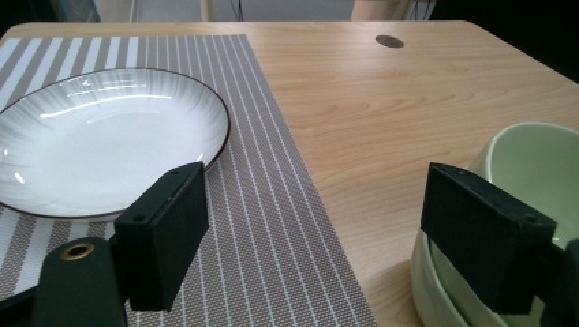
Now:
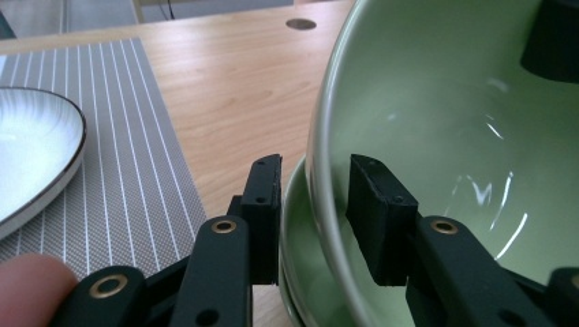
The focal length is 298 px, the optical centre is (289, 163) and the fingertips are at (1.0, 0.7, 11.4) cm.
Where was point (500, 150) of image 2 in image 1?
out of view
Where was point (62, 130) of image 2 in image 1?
[200, 111]
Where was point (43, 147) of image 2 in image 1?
[184, 125]
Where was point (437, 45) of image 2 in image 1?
out of view
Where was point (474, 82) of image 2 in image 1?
out of view
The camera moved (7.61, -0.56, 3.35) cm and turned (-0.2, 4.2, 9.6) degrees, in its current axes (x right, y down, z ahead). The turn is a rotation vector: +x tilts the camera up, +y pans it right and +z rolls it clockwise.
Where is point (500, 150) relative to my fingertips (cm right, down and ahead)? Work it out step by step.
In image 1: out of view, so can't triangulate
Depth by eye ≈ 14.7 cm
Right of the camera = (x - centre x) · depth / focal length = (500 - 289) · 14.7 / 298 = 10.4 cm
Down from the camera = (y - centre y) · depth / focal length = (150 - 163) · 14.7 / 298 = -0.6 cm
From the fingertips = (right, down, depth) - fingertips = (10.4, -0.6, 14.7) - (1.0, 0.7, 11.4) = (9.4, -1.3, 3.3) cm
Between the fingers? no
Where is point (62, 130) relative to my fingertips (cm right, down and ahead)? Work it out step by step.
In image 1: (200, 111)
Lens distortion: small
With the camera's turn undone = (200, 111) rotated by (0.2, -4.2, -9.6) degrees = (168, 126)
Parallax in x = 168 - 62 = 106 px
Pixels from centre = 168 - 289 = -121 px
Depth = (focal length · move right - pixels from centre · move ahead) / parallax = (298 · 7.61 - (-121) · 3.35) / 106 = (2267.78 - (-405.35)) / 106 = 2673.13 / 106 = 25.2 cm
Right of the camera ≈ -19.5 cm
Down from the camera ≈ -2.9 cm
From the fingertips = (right, down, depth) - fingertips = (-19.5, -2.9, 25.2) - (1.0, 0.7, 11.4) = (-20.5, -3.6, 13.8) cm
Between the fingers? no
